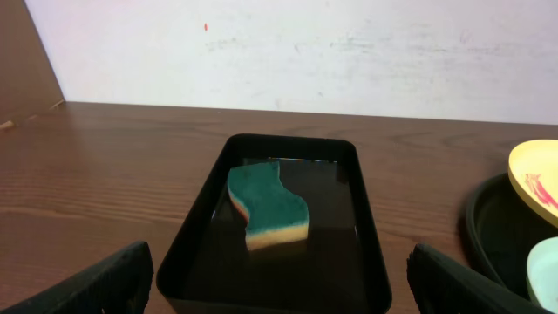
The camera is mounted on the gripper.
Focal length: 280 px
**How much reach is still needed along the approach axis to get level with the green sponge? Measure in cm.**
Roughly 18.3 cm ahead of the tips.

**How much reach is still needed along the approach axis to get level with the round tray @ (506, 227)? Measure in cm.**
Roughly 19.1 cm ahead of the tips.

**So is the round tray @ (506, 227) left of the fingers, or right of them?**
Hmm, right.

